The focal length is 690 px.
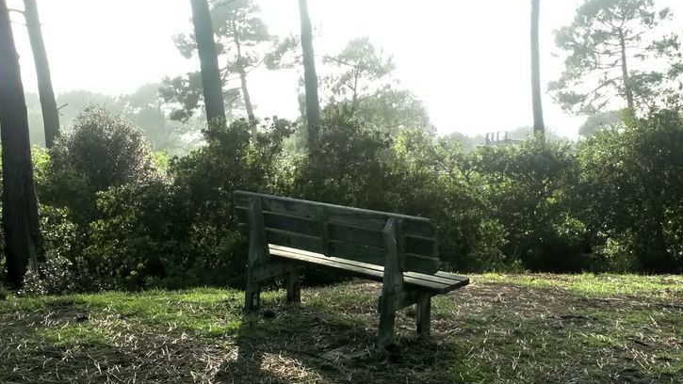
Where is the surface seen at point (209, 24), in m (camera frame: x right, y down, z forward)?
(-2.56, -3.28, 13.87)

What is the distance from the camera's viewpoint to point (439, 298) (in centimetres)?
633

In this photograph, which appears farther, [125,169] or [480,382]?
[125,169]

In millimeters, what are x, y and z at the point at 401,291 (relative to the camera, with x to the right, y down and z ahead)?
(417, 684, 4695)

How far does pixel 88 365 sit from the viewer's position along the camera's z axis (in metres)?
4.36

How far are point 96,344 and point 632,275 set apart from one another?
730 centimetres

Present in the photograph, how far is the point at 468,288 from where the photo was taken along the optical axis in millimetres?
7106

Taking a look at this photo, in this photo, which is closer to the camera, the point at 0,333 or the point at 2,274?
the point at 0,333

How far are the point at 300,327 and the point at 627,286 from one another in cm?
418

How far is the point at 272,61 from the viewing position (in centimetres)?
4138

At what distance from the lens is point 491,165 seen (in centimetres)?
1457

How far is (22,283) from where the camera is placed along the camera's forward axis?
8032mm

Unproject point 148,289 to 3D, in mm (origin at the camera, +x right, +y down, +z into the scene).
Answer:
(-2231, 1138, 8113)

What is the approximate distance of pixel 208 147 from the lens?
395 inches

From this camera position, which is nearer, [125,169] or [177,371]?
[177,371]

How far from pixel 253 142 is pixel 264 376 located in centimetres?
641

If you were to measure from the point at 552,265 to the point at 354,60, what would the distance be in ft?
89.9

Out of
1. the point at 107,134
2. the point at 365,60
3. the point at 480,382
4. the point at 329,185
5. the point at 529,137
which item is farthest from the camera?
the point at 365,60

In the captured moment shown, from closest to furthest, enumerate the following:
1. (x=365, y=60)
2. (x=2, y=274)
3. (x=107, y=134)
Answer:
1. (x=2, y=274)
2. (x=107, y=134)
3. (x=365, y=60)

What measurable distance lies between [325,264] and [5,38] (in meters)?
5.29

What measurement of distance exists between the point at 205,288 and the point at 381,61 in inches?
1736

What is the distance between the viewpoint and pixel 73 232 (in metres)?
9.32

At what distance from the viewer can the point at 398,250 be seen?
15.3ft
